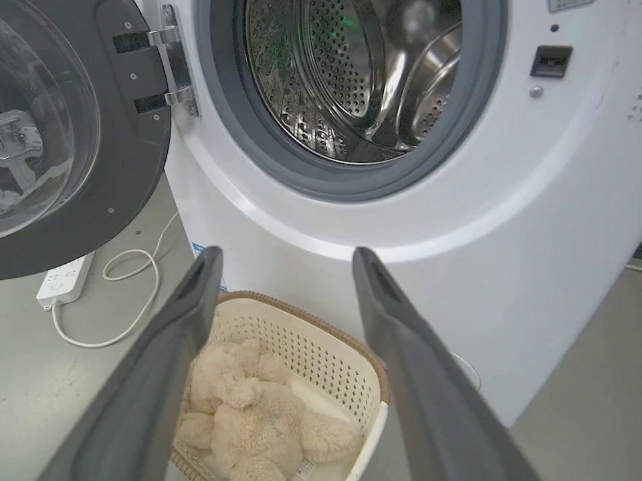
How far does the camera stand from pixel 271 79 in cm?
52.1

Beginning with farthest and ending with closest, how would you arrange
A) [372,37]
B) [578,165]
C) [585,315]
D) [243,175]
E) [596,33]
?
[372,37] > [243,175] > [585,315] > [578,165] > [596,33]

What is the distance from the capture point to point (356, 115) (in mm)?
743

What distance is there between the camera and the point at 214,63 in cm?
40.2

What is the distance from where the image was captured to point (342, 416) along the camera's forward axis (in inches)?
19.47

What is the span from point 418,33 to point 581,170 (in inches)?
18.30

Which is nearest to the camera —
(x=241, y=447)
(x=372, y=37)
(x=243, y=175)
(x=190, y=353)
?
(x=190, y=353)

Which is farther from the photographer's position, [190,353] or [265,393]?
[265,393]

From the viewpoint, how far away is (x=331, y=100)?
2.387 feet

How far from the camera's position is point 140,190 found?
0.455 m

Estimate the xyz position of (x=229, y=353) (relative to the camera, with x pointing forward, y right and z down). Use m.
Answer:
(0.486, -0.138, 0.171)

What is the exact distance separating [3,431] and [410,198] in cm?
75.7

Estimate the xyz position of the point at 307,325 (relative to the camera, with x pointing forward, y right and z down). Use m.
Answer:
(0.488, -0.020, 0.125)

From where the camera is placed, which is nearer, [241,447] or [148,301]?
[241,447]

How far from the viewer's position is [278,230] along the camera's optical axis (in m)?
0.497

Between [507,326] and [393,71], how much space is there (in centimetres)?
50.9

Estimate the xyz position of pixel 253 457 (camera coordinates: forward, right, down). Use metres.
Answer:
(0.385, -0.080, 0.261)

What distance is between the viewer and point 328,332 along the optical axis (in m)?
0.472

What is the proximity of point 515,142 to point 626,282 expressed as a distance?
65.0cm

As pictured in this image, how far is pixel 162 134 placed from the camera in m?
0.436

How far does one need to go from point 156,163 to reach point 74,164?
11.2 cm

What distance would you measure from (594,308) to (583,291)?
2.1 cm

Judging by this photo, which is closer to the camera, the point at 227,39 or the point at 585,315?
the point at 585,315
